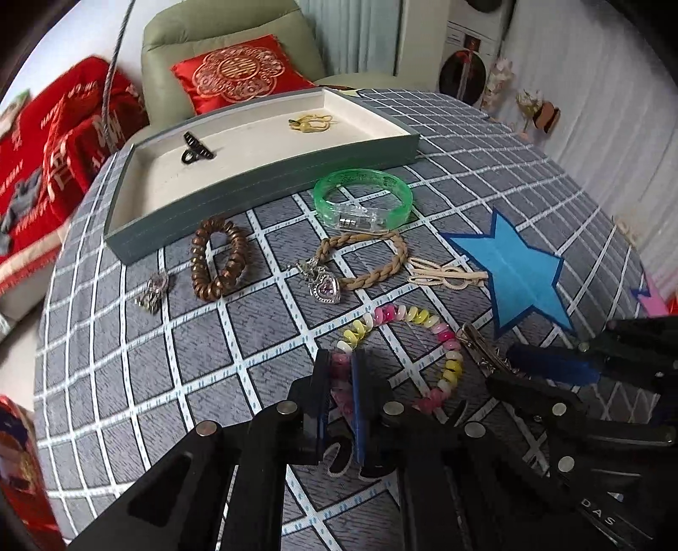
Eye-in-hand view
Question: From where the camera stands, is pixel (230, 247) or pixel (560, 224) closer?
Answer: Pixel (230, 247).

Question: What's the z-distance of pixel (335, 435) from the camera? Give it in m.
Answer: Approx. 0.109 m.

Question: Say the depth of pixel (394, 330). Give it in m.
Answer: Approx. 0.139 m.

